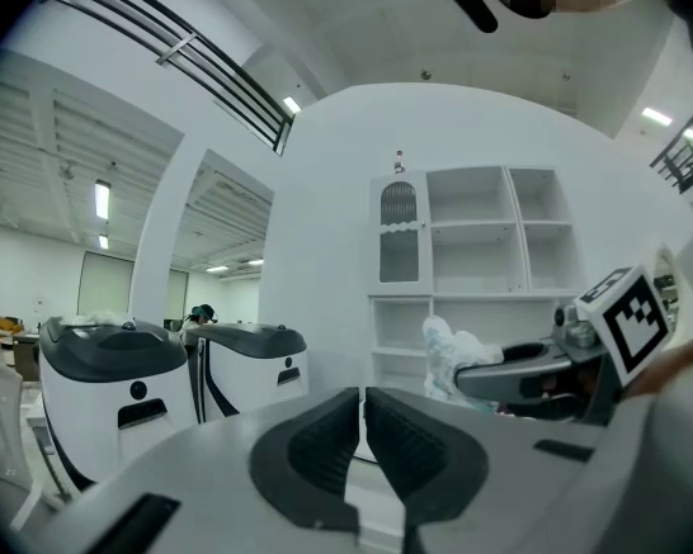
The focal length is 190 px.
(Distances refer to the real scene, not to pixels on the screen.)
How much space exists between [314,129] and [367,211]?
1443 mm

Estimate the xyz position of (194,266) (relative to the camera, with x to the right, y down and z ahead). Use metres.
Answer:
(-4.922, -0.388, 5.363)

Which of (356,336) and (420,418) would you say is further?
(356,336)

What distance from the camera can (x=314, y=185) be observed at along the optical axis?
1614 millimetres

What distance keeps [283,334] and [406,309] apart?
68.2cm

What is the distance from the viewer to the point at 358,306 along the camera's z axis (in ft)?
3.88

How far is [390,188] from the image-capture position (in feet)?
3.15

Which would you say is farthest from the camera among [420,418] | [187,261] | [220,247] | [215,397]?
[187,261]

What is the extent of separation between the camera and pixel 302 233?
5.090 ft

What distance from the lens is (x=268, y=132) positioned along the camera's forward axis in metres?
1.99

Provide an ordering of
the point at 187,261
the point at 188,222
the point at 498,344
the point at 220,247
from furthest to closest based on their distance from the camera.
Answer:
the point at 187,261
the point at 220,247
the point at 188,222
the point at 498,344

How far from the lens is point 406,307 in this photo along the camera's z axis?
1.04m

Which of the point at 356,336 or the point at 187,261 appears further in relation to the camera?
the point at 187,261

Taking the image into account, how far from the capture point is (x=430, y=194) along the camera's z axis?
1.04 metres

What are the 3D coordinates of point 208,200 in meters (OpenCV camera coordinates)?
(-1.976, -1.111, 2.359)

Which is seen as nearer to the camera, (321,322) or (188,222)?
(321,322)

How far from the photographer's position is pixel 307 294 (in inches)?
55.12

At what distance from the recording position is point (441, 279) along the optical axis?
982 millimetres

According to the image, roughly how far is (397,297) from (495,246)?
633mm

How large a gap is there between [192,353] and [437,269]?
1.42 metres

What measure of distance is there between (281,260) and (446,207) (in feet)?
4.35

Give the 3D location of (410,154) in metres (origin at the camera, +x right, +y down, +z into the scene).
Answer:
(0.445, -0.888, 1.204)

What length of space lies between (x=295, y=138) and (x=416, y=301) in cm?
235.2
